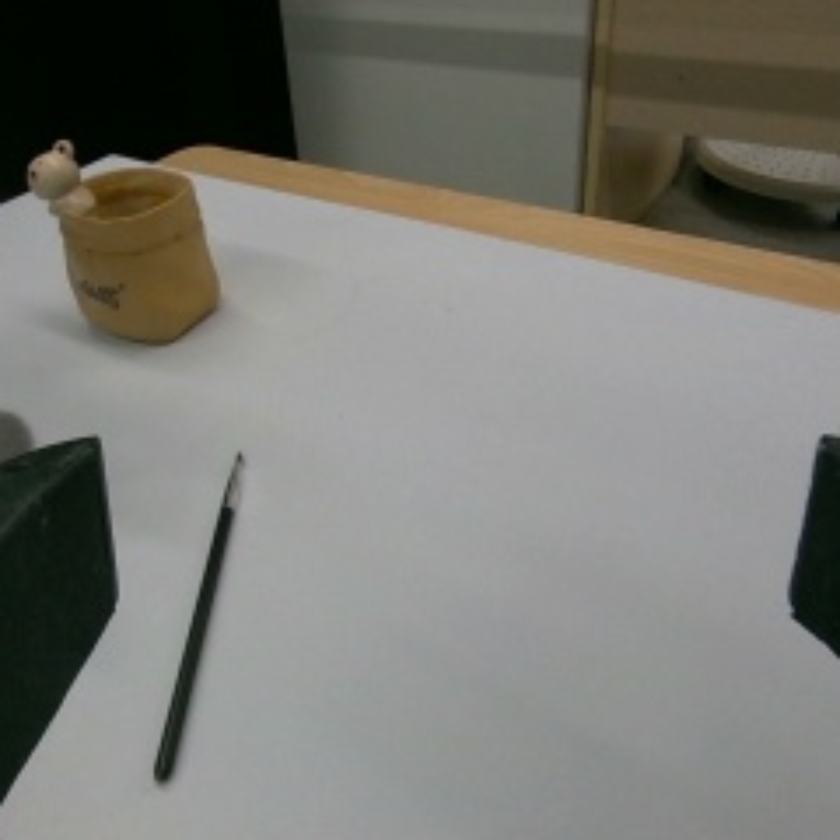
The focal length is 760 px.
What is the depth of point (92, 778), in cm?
23.3
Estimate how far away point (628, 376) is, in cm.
36.9
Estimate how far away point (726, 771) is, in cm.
21.7
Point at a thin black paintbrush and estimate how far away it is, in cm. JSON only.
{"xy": [232, 484], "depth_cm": 32.9}
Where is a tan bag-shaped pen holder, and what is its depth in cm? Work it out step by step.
Position in the image: (145, 285)
Endpoints: (116, 174), (159, 340)
Apparent size = sqrt((159 - 116)^2 + (340 - 174)^2) = 171 px
Actual size ≈ 9.8 cm
Depth = focal length * actual size / apparent size = 760 * 9.8 / 171 = 43.6 cm
